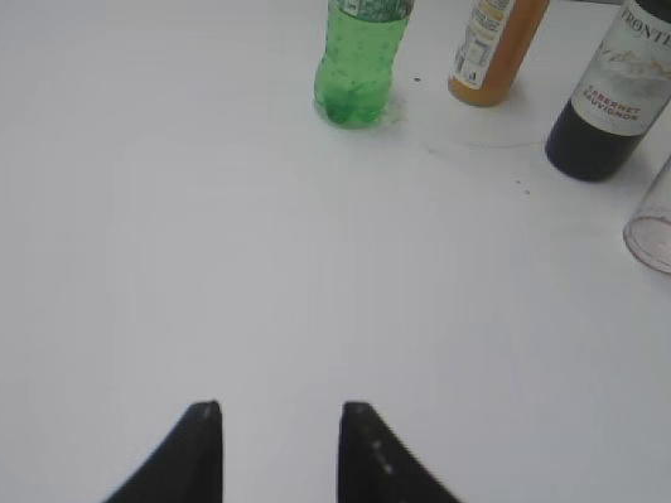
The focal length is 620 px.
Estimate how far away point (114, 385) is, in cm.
32.5
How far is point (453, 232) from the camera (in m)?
0.418
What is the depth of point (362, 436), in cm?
10.0
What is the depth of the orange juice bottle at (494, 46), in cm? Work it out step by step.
Actual span ≈ 4.6 cm
Edges: (466, 33), (522, 59)
Span in pixels = √((522 − 466)² + (59 − 33)²) = 62 px
Depth = focal length × actual span / span in pixels = 620 × 4.6 / 62 = 46.0 cm
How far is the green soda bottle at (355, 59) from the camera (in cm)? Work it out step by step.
Actual span ≈ 5.0 cm
Edges: (323, 54), (392, 66)
Span in pixels = √((392 − 323)² + (66 − 54)²) = 70 px
Depth = focal length × actual span / span in pixels = 620 × 5.0 / 70 = 44.3 cm
